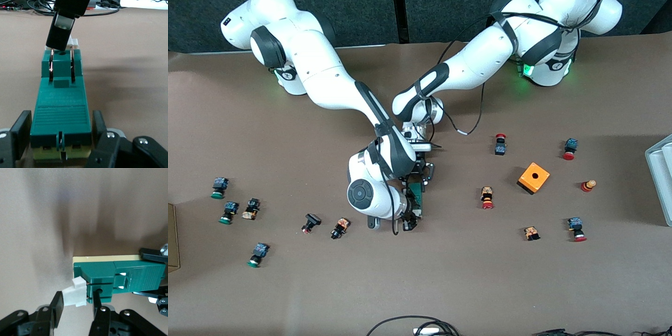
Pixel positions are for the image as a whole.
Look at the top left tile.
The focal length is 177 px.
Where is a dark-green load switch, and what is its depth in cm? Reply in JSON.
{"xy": [60, 108], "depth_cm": 14.2}
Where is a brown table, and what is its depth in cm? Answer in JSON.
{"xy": [156, 67], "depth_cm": 25.5}
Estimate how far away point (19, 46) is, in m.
0.332
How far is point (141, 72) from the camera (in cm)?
24.6
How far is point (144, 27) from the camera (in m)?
0.429
